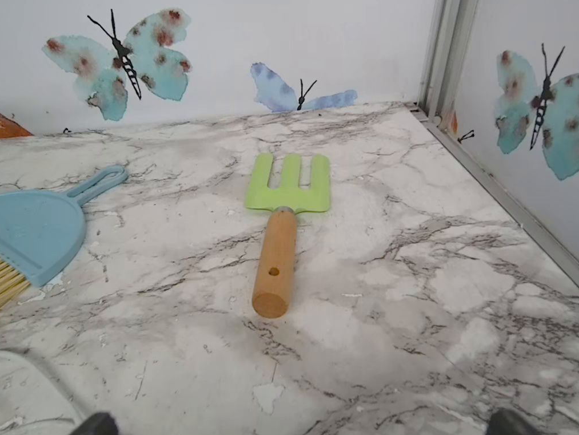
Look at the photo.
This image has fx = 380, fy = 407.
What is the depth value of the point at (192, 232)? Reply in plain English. Looks like 0.302 m.
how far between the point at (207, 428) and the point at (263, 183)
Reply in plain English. Estimated: 0.198 m.
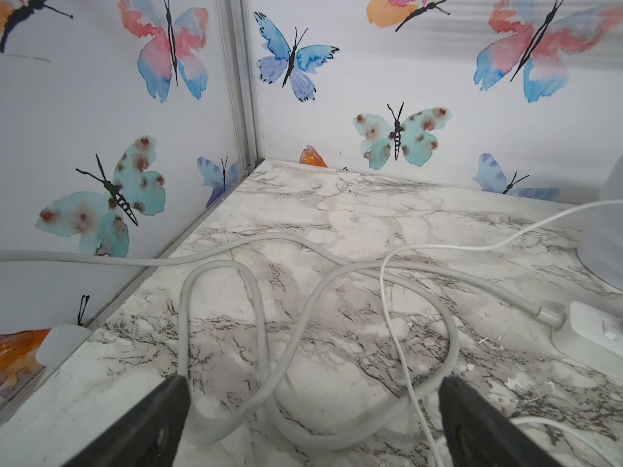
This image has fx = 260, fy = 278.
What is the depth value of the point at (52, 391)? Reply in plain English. Looks like 0.189 m.
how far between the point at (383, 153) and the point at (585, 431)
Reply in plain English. Estimated: 0.405 m.
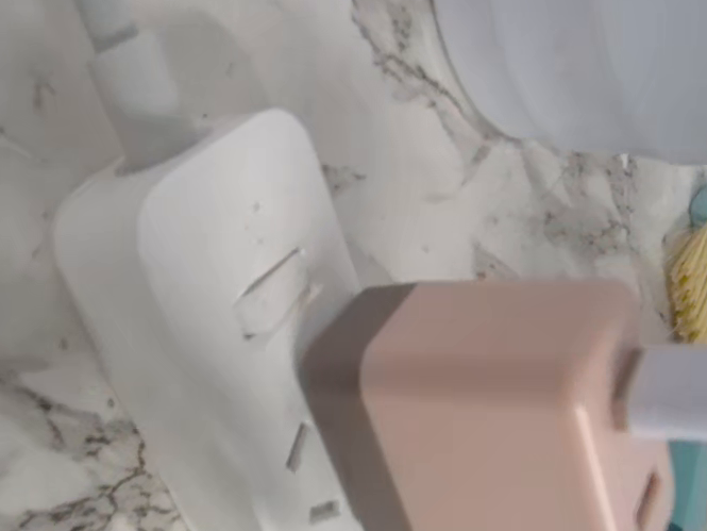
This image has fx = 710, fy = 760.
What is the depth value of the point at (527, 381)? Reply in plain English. Looks like 0.095 m.
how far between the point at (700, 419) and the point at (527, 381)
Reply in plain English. Estimated: 0.019 m.
